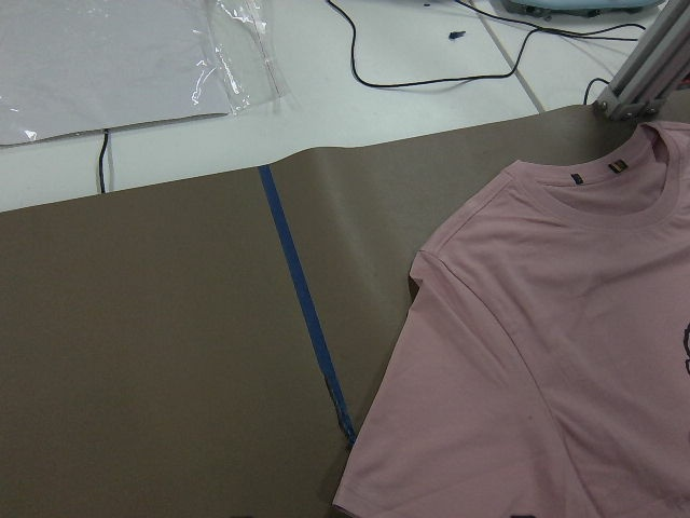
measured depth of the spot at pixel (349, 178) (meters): 0.46
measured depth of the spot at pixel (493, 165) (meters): 0.49
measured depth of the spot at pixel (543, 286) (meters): 0.43
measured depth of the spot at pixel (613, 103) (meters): 0.51
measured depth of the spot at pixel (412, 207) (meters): 0.46
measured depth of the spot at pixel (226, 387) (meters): 0.36
